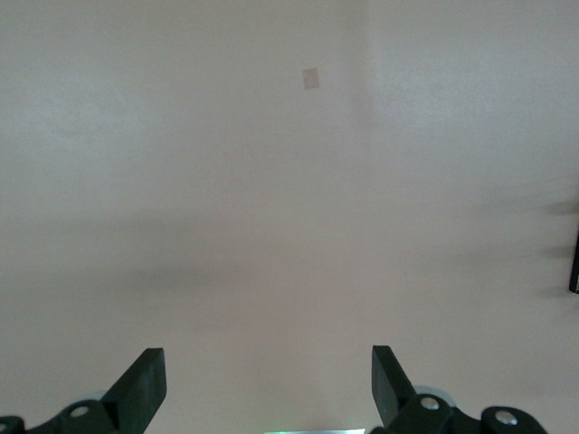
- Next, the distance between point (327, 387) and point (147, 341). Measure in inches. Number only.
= 13.4
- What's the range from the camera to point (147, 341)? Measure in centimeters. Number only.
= 62.4
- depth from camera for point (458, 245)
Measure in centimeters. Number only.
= 60.2
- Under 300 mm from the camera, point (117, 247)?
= No.
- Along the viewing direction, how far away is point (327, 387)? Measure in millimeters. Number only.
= 651
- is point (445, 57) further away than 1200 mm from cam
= No.
